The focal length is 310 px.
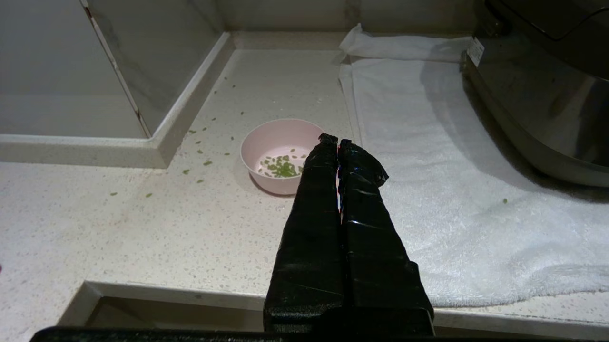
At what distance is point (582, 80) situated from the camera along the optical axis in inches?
11.82

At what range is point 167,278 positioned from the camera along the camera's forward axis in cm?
33.8

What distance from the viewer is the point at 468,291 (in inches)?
12.25

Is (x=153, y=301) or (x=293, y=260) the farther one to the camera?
(x=153, y=301)

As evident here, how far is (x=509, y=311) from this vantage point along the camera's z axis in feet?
1.002

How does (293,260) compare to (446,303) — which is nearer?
(293,260)

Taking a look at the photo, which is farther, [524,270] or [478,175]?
[478,175]

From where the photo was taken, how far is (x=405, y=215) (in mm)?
380

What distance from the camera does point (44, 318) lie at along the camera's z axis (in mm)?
311

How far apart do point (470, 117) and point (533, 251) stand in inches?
9.86

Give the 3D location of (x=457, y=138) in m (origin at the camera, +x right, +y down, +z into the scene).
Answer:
(0.236, -0.059, 0.476)

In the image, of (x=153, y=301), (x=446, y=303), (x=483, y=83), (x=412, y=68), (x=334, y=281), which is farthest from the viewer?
(x=412, y=68)

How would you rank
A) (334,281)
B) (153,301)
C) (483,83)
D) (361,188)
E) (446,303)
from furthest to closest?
(483,83)
(153,301)
(446,303)
(361,188)
(334,281)

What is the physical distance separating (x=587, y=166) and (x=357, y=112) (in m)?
0.314

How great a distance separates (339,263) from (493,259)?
329 mm

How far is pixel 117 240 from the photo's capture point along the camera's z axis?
0.374 m

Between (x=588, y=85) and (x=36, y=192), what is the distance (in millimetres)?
675

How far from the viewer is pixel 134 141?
439 millimetres

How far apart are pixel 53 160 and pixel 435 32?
0.772 m

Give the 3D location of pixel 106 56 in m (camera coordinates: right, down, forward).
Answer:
(-0.229, -0.140, 0.355)

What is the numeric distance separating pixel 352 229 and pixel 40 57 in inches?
17.80

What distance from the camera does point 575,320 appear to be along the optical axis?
300mm

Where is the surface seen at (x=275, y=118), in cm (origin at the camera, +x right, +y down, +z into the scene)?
(-5.1, -10.3, 54.0)
